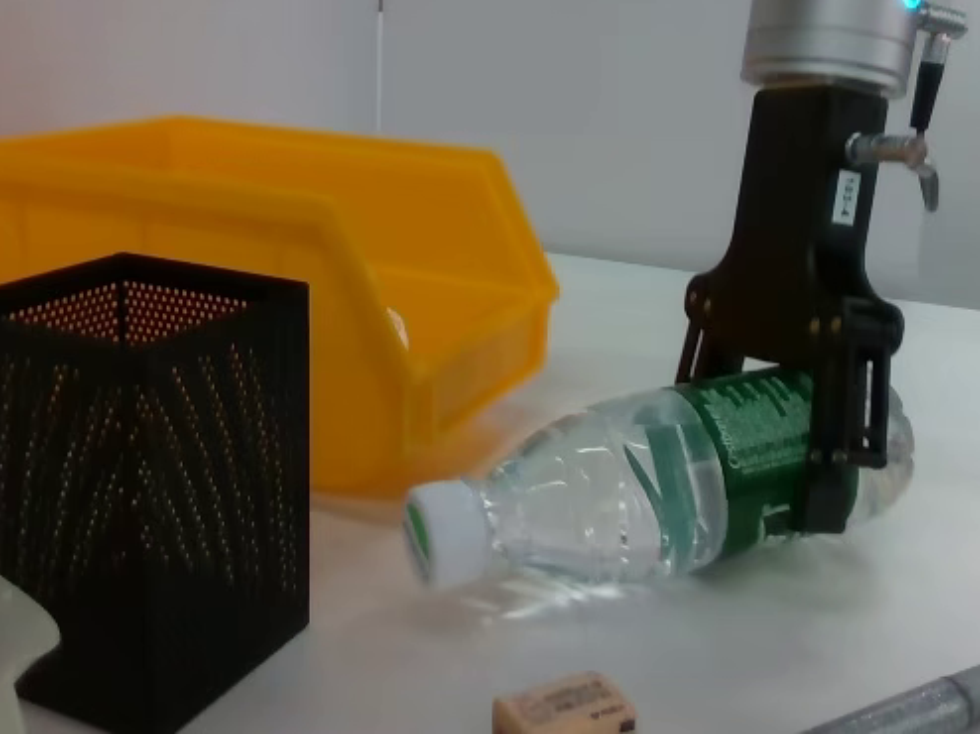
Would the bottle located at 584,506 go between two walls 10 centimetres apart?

yes

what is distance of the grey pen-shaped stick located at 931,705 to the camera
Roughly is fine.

roughly 33 centimetres

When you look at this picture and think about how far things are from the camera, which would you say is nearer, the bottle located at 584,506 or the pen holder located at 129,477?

the pen holder

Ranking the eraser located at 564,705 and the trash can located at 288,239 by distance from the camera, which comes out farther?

the trash can

